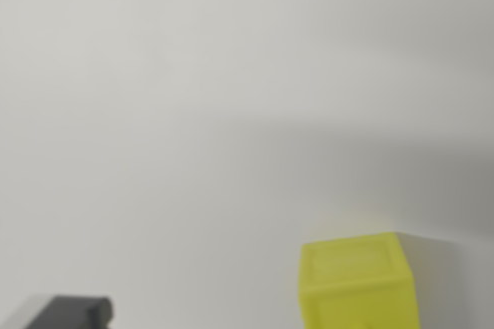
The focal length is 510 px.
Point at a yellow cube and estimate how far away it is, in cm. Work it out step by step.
Location: (357, 298)
Edge pixels: (304, 318), (416, 303)
Apparent span = sqrt((416 - 304)**2 + (318 - 303)**2) = 113 px
Real span ~ 5.2 cm
Depth = focal length * real span / apparent span = 510 * 5.2 / 113 = 23.5 cm
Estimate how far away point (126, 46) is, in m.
0.258
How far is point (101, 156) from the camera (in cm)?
27.2
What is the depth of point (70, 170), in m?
0.274
